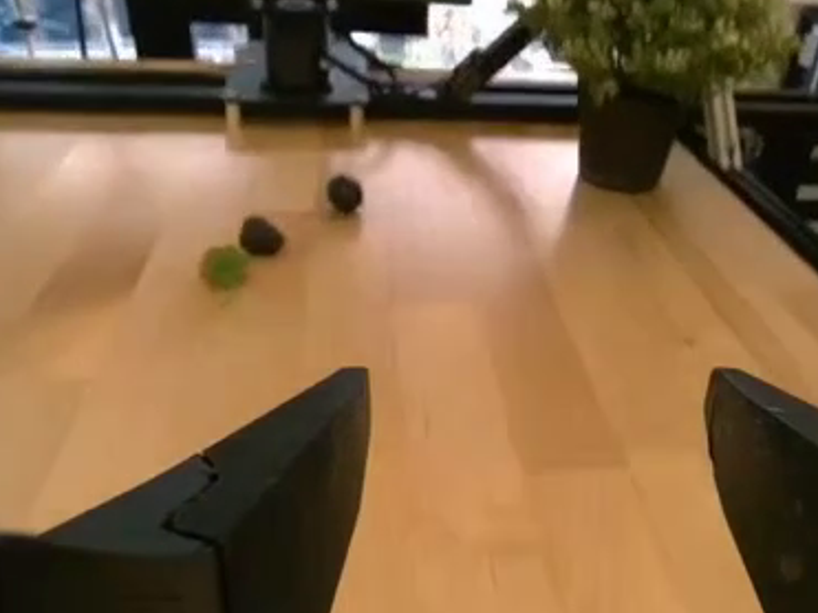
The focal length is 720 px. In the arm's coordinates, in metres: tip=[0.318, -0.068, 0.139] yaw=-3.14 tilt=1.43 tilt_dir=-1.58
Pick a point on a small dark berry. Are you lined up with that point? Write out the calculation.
Small dark berry: pixel (263, 239)
Going straight down, the gripper lands: below the image
Offset right in the image ≈ -0.132 m
Offset up in the image ≈ 0.304 m
Image right, in the arm's axes = (cos(yaw), sin(yaw)) = (cos(-3.14), sin(-3.14)) = (-1.000, -0.002)
Image up, in the arm's axes = (-sin(yaw), cos(yaw)) = (0.002, -1.000)
Move = offset right · image right + offset up · image up = -0.132 · (-1.000, -0.002) + 0.304 · (0.002, -1.000) = (0.133, -0.304) m
Goal = tip + move = (0.318, -0.068) + (0.133, -0.304) = (0.451, -0.372) m
Distance to move = √(0.133² + (-0.304)²) = 0.332 m
Lined up (within 0.02 m)? 0.332 ≥ 0.02, so no
